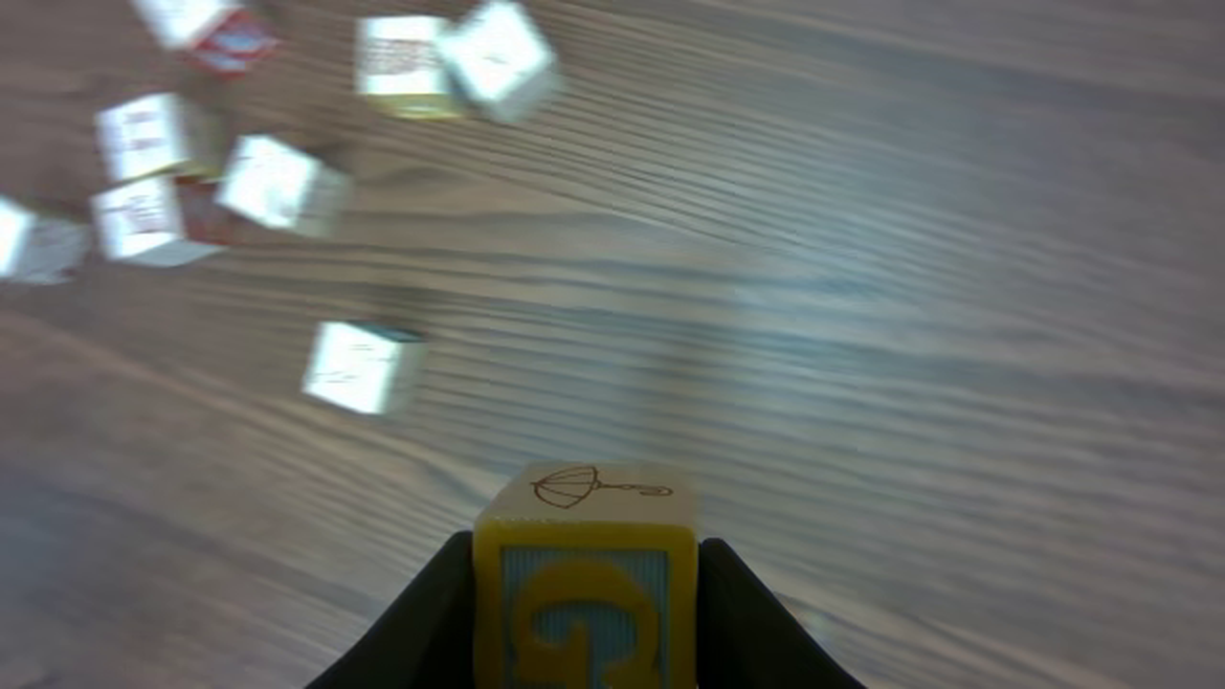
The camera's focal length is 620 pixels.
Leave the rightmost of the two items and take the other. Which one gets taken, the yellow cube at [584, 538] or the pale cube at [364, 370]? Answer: the pale cube
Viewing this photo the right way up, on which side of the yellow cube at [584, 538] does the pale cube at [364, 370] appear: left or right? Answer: left
